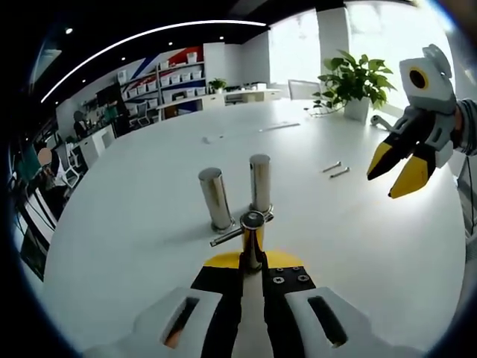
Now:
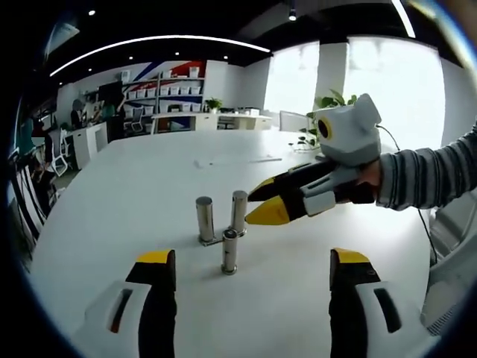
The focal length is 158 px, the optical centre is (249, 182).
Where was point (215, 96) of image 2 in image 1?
[218, 76]
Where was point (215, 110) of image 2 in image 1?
[221, 89]
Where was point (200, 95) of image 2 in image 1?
[203, 78]
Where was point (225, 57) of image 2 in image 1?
[221, 38]
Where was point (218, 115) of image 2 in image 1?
[224, 95]
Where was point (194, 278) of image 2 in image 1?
hidden
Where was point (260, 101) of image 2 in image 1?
[265, 75]
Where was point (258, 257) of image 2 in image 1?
[293, 242]
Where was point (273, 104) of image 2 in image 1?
[279, 75]
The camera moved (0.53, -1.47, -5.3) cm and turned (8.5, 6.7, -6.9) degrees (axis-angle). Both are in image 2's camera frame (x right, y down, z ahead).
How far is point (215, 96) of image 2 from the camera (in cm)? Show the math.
Match in image 1: (218, 76)
Lens distortion: too large to triangulate
Estimated depth: about 471.6 cm
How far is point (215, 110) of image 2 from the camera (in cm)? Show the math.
Match in image 1: (221, 89)
Lens distortion: too large to triangulate
Estimated depth: about 300.8 cm
